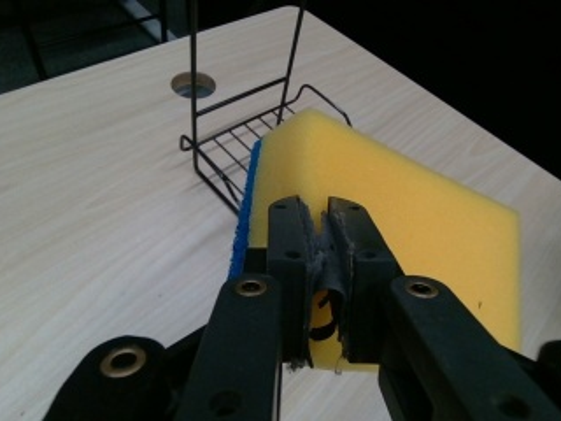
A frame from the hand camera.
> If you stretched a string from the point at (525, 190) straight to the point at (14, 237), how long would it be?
48.8cm
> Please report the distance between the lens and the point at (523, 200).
40.3cm
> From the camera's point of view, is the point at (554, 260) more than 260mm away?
yes
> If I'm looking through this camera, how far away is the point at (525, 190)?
41.3cm
